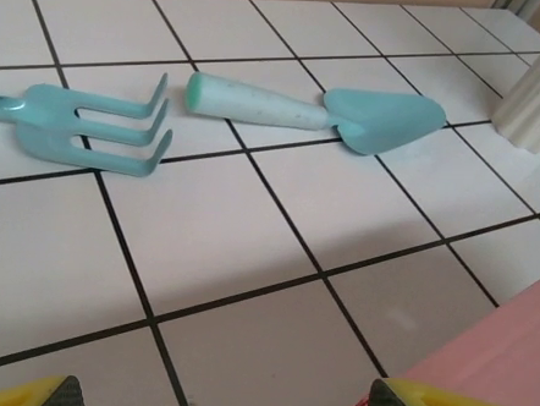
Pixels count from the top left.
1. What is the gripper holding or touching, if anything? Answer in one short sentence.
The gripper does not appear to be holding anything.
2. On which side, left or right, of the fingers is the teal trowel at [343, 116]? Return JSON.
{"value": "right"}
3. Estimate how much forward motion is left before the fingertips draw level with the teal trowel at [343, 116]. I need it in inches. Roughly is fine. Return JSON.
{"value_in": 11}
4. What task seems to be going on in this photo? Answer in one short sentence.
The robot or hand-held gripper seems to be handling or tidying small garden tools on a tiled surface.
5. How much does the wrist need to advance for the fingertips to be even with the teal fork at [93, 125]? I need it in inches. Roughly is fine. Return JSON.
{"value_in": 9}
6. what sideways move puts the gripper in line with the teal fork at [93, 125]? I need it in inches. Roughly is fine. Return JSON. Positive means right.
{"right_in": -3}
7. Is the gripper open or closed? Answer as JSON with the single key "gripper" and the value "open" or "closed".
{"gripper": "open"}
